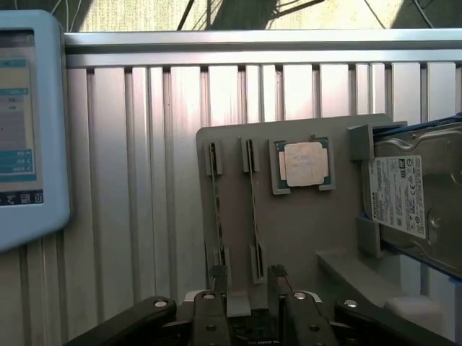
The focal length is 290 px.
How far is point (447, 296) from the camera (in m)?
0.316
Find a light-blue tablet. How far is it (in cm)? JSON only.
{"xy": [25, 123], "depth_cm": 26.6}
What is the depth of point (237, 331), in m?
0.239
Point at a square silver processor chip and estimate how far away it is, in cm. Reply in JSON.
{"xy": [306, 163], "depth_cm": 28.4}
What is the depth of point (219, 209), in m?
0.295
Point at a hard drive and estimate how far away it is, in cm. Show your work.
Location: (411, 194)
Endpoints: (412, 126), (412, 256)
Span in pixels = 256 - 126 = 130 px
Actual span ~ 10.3 cm
Distance = focal length * actual span / span in pixels = 290 * 10.3 / 130 = 23.0 cm
